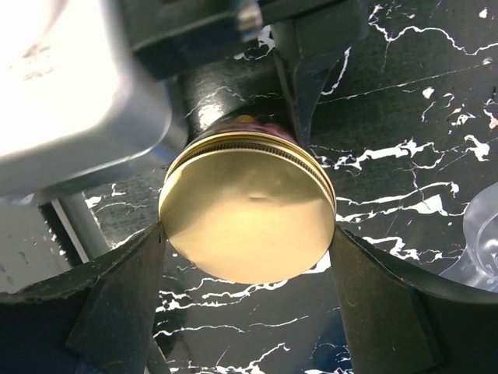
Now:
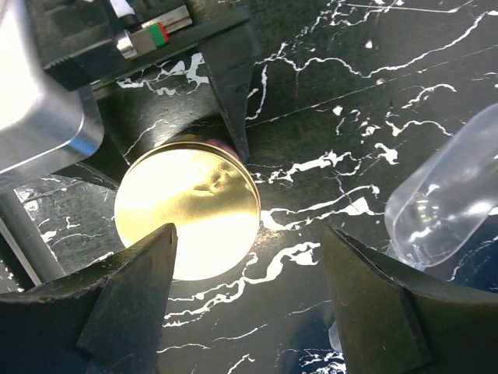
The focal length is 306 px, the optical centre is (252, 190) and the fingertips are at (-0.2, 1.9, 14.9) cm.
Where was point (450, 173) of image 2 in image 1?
out of view
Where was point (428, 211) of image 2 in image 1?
out of view
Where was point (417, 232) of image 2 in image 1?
[494, 240]
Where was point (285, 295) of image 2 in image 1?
[332, 289]
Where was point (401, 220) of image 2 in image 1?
[486, 228]
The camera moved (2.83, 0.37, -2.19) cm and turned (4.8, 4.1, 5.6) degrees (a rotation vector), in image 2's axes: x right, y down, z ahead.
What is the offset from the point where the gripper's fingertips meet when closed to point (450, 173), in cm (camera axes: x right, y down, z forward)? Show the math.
Same point in image 1: out of view, so can't triangulate
Depth: about 23.5 cm
Right of the camera: about 15.4 cm
Down from the camera: about -1.3 cm
Offset = (right, down, depth) - fingertips = (15.4, -1.3, 23.5) - (-0.2, 1.9, 14.9) = (15.6, -3.2, 8.6) cm
Would the fingertips close on that exact spot? no
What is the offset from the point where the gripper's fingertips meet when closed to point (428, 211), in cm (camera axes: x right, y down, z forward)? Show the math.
Same point in image 1: out of view, so can't triangulate
Depth: about 24.0 cm
Right of the camera: about 14.0 cm
Down from the camera: about 1.7 cm
Offset = (right, down, depth) - fingertips = (14.0, 1.7, 24.0) - (-0.2, 1.9, 14.9) = (14.2, -0.2, 9.1) cm
Would the fingertips close on that exact spot? no
